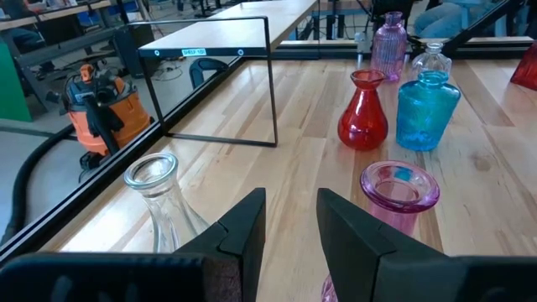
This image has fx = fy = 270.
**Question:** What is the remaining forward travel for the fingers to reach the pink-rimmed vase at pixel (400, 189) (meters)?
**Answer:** 0.019 meters.

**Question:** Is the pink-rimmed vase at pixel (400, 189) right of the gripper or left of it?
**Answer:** Right.

